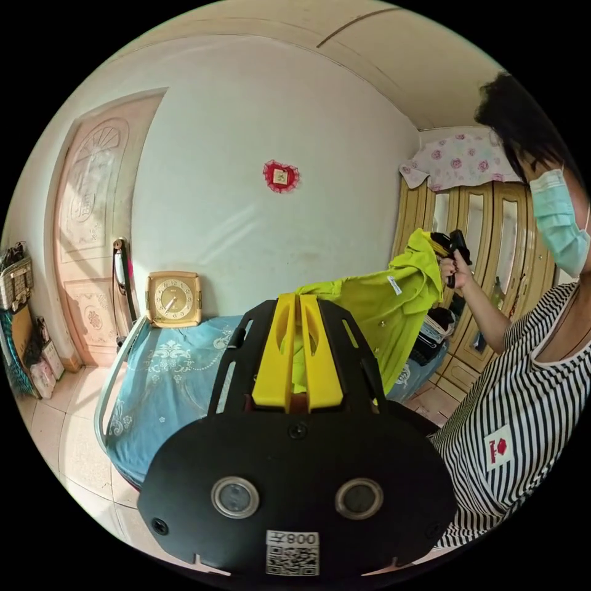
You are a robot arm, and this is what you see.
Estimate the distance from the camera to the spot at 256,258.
1.39 meters
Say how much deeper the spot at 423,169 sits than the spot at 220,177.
0.26 meters
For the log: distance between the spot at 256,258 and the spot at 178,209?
0.74 meters
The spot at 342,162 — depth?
1.30 meters
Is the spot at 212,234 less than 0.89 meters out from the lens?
No
